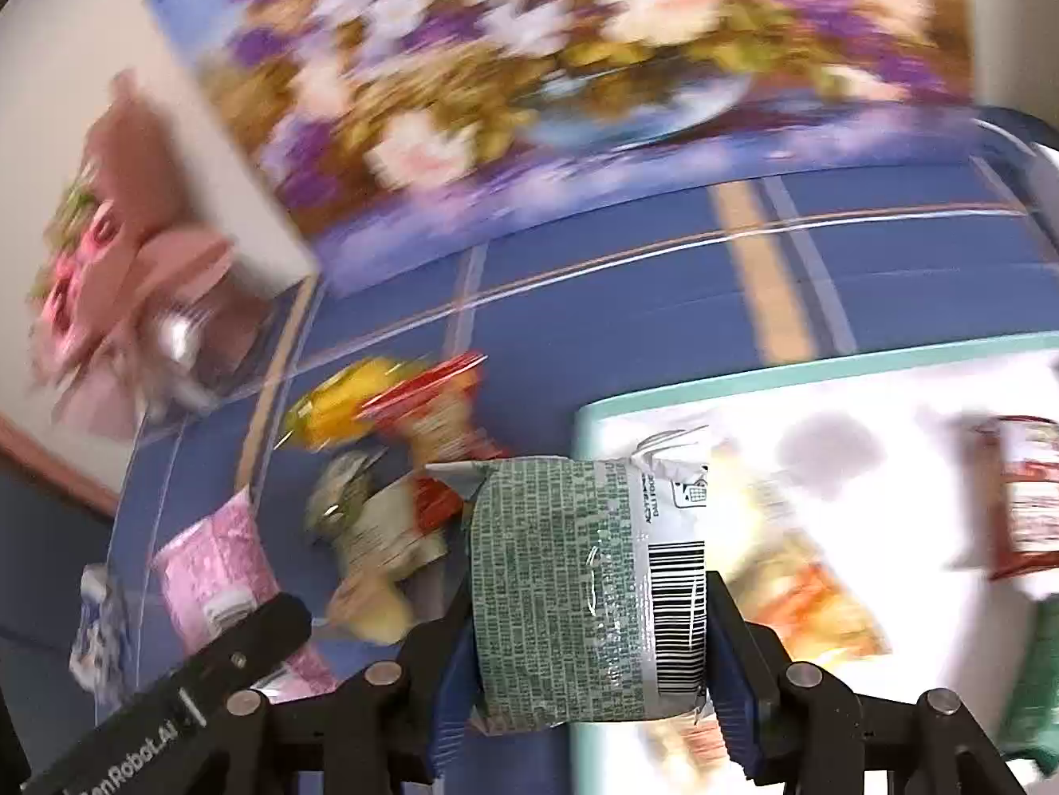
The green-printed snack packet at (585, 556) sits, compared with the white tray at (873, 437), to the left in the photo.
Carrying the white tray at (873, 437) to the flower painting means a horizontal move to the left in the frame.
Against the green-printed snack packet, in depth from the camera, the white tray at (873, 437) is farther.
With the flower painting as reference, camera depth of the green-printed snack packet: closer.
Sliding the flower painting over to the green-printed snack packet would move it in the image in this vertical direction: down.
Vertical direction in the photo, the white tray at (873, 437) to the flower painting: up.
